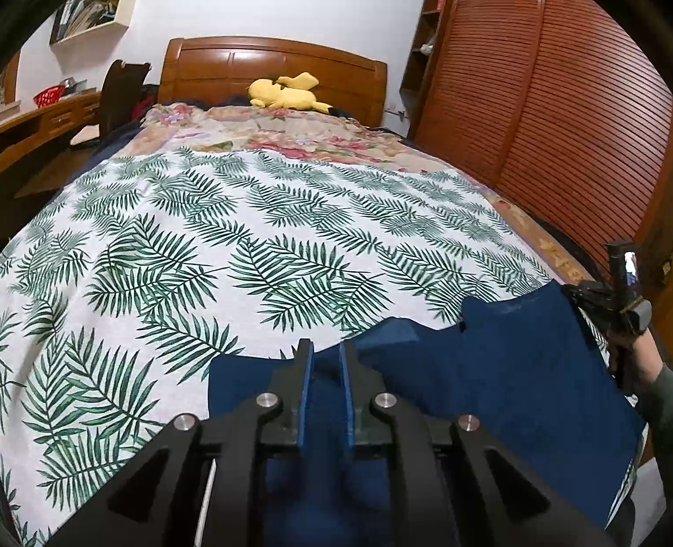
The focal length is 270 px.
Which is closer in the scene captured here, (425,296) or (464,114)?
(425,296)

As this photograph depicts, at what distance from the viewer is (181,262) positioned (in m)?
0.29

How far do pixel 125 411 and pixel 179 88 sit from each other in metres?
1.70

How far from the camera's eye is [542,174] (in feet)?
2.49

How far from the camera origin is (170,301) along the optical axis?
0.806ft

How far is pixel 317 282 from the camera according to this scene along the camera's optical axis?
32.9cm

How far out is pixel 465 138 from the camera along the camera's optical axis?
1126 millimetres

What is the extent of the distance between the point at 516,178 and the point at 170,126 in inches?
58.41

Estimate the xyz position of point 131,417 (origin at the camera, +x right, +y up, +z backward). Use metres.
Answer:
(-0.160, -0.112, -0.144)

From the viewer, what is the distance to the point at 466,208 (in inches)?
26.87

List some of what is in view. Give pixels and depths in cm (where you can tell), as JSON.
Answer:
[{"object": "floral quilt", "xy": [286, 133]}, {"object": "slatted wardrobe", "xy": [551, 116]}, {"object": "desk", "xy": [31, 130]}, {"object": "wooden headboard", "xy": [226, 68], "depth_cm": 115.1}, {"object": "yellow plush toy", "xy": [286, 94], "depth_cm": 123.5}, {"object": "bed", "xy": [242, 248], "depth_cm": 34.9}]

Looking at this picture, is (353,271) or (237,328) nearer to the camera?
(237,328)

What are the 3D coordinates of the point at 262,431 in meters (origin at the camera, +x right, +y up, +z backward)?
(-0.021, -0.044, -0.065)

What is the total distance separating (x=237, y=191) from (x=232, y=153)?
0.21 metres

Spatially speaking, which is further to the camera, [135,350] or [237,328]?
[237,328]

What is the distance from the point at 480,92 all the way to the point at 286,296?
1366mm

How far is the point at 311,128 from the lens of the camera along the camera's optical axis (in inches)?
45.76

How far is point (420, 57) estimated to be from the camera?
54.94 inches
